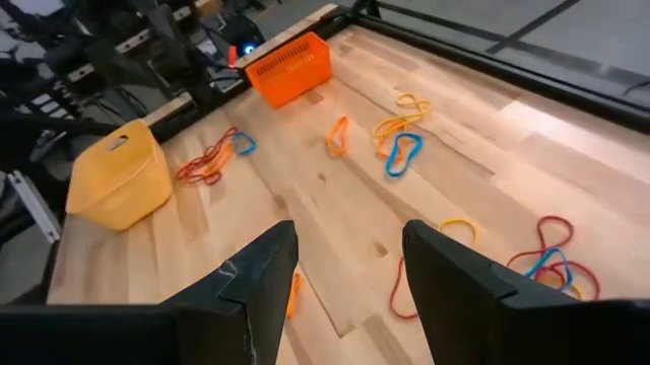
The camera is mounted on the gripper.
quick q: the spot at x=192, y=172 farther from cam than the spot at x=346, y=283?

Yes.

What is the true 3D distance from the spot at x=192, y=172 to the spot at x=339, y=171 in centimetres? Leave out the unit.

28.4

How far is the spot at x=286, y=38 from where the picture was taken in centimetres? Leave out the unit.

79.7

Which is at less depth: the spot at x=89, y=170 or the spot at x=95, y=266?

spot at x=95, y=266

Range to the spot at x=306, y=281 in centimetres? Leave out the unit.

35.6

